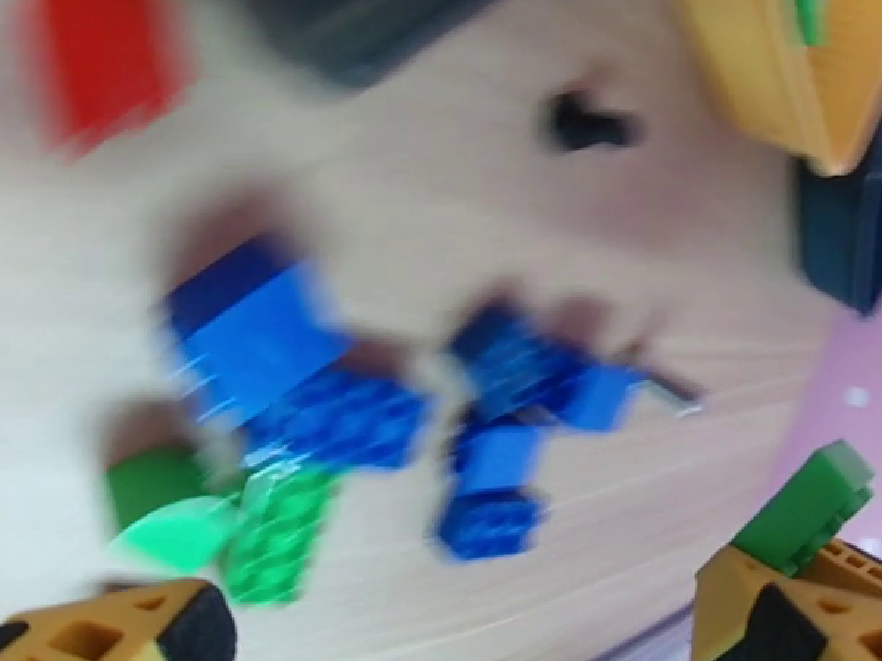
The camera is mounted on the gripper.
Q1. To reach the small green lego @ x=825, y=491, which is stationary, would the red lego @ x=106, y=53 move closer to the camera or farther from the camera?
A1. Farther

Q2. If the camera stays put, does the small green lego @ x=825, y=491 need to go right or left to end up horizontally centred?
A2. Left

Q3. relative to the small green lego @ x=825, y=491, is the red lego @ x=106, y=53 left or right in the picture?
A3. Left

